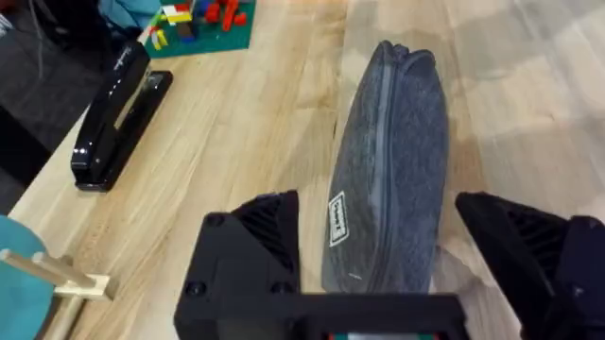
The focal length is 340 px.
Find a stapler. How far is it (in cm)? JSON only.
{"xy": [129, 97], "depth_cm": 38.3}
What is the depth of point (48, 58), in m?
2.216
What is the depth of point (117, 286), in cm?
28.3
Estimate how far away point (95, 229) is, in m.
0.320
